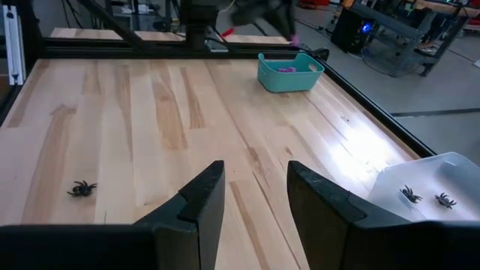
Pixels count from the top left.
(1) pointing at the black spider @ (442, 199): required horizontal and vertical move
Reply in plain English.
Solution: For the TCP to aim directly at the black spider @ (442, 199), the required in-plane correction is 32.6 cm right and 18.5 cm down.
(2) How far should the end effector advance along its axis to be level with the black spider @ (442, 199)? Reply in plain English.
Solution: In the pointing direction, the distance still to close between the jaws and the black spider @ (442, 199) is 23.8 cm.
